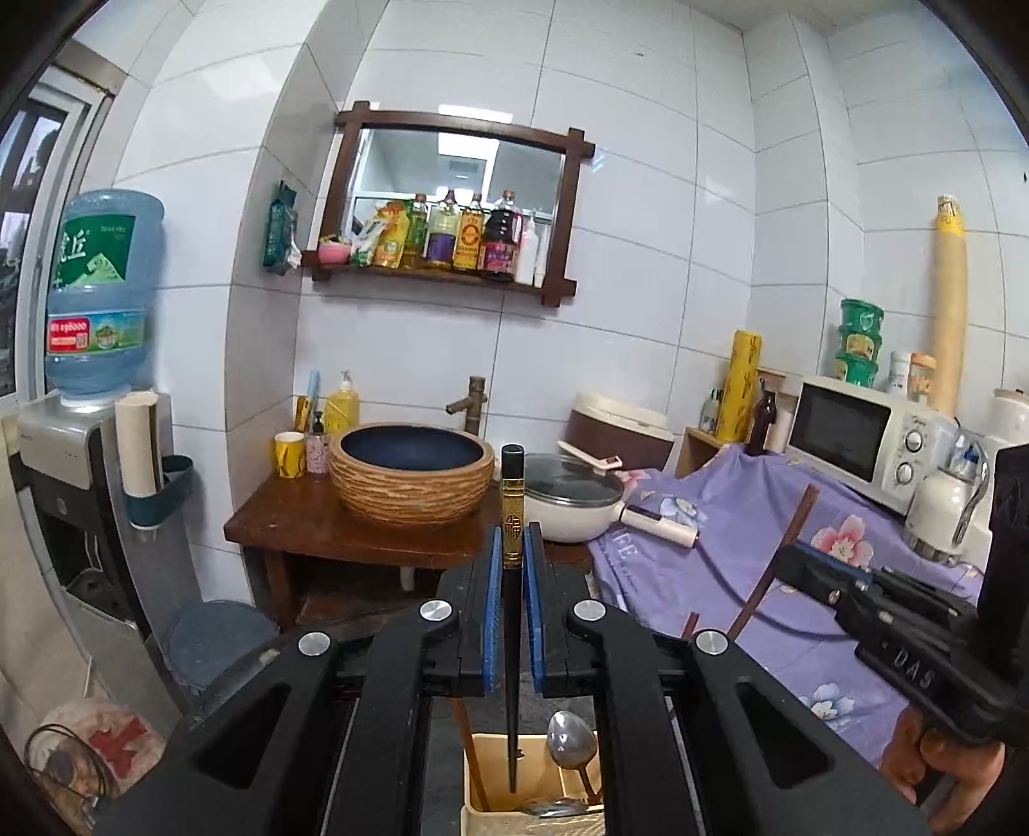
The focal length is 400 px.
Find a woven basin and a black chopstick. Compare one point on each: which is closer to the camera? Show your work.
Woven basin: pixel (412, 476), depth ≈ 71.3 cm
Black chopstick: pixel (512, 515), depth ≈ 11.4 cm
Compare the depths: 11.4 < 71.3
Closer to the camera: black chopstick
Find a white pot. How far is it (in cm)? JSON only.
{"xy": [573, 502], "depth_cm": 76.6}
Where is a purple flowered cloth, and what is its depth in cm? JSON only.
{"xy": [740, 566], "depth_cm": 73.4}
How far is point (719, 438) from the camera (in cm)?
114.4
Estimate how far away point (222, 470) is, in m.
0.668
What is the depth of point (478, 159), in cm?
94.7
